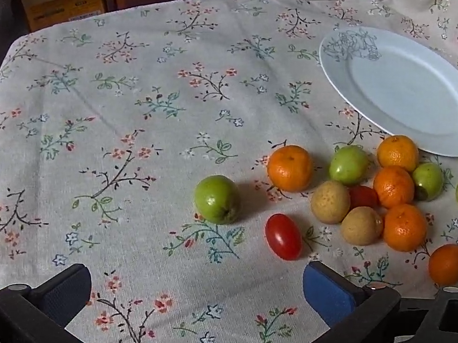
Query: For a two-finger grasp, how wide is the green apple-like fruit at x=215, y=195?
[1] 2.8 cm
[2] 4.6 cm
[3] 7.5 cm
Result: 1
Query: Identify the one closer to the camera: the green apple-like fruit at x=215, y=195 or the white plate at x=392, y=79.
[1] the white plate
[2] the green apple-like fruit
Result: 2
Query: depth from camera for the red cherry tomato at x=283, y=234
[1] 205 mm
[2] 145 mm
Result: 1
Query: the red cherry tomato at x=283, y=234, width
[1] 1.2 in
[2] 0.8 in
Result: 2
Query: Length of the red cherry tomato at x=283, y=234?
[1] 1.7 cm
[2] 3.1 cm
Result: 2
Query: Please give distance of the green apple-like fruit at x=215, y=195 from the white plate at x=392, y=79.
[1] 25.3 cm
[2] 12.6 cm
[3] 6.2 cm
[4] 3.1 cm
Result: 1
